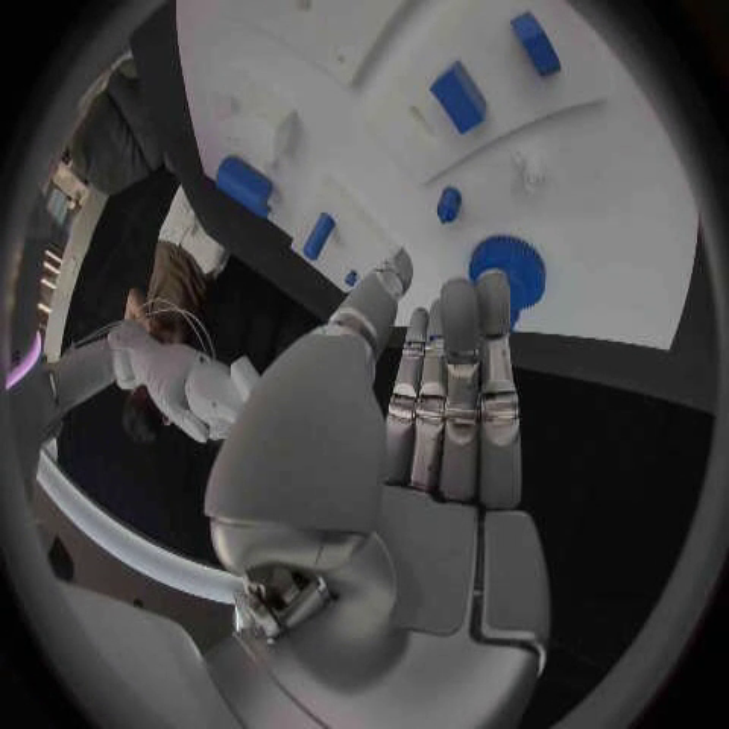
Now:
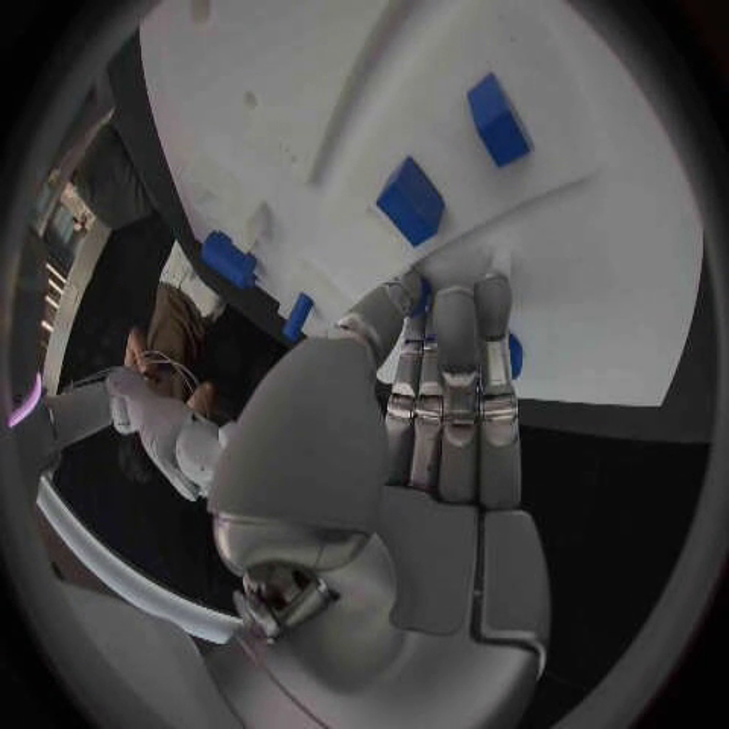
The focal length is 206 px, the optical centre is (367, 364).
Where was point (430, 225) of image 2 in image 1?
[478, 112]
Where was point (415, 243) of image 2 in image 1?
[462, 131]
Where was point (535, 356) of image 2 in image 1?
[555, 281]
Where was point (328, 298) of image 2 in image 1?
[351, 217]
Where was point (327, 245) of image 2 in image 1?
[358, 155]
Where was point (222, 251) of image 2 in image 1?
[237, 175]
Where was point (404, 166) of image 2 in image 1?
[452, 68]
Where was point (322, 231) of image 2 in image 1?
[355, 140]
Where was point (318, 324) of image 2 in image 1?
[336, 253]
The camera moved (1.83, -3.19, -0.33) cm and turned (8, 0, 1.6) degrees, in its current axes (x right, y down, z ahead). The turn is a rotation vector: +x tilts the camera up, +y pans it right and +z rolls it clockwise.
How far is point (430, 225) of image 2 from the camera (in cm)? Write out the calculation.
Match in image 1: (478, 112)
Lens distortion: too large to triangulate
Depth by eye: about 6.1 cm
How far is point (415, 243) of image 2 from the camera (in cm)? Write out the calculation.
Match in image 1: (462, 131)
Lens distortion: too large to triangulate
Depth by eye: about 7.0 cm
